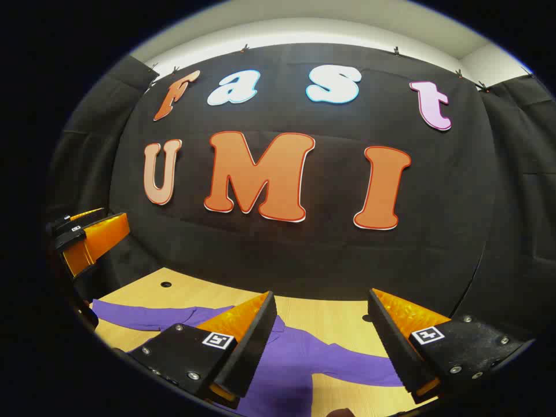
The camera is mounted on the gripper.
[request] Which object, the wooden table at x=314, y=315 or the garment at x=297, y=353, has more distance to the camera?
A. the garment B. the wooden table
[reply] B
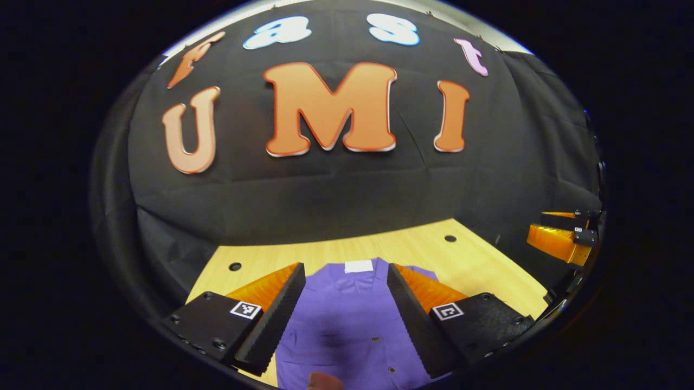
[request] Which object, the point at x=220, y=289 or the purple buttoned cloth garment at x=347, y=319, has more distance to the camera?
A. the point at x=220, y=289 B. the purple buttoned cloth garment at x=347, y=319
[reply] A
